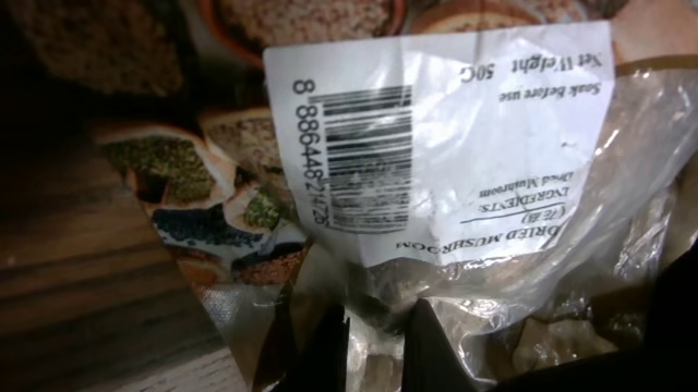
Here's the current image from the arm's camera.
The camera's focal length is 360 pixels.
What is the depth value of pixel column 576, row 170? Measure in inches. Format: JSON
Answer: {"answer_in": 2.8}
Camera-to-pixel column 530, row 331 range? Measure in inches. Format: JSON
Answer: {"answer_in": 4.3}
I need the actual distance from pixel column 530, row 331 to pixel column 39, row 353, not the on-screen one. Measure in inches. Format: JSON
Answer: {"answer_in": 4.7}
